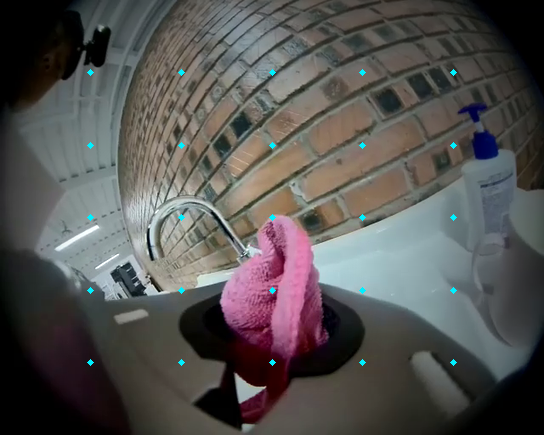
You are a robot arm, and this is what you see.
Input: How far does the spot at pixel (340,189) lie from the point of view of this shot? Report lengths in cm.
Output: Estimated at 20.1 centimetres.
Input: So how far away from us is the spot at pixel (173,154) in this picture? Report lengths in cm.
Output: About 35.0 centimetres from the camera.
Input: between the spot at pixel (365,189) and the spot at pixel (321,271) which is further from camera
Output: Probably the spot at pixel (321,271).
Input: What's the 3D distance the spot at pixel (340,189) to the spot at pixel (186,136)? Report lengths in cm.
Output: approx 42.7 centimetres
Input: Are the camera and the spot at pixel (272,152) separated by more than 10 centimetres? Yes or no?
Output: yes
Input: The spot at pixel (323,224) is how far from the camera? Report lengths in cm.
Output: 23.5 centimetres.
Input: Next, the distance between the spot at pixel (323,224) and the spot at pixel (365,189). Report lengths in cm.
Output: Estimated: 9.9 centimetres.
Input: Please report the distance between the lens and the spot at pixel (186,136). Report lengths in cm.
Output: 30.1 centimetres from the camera.
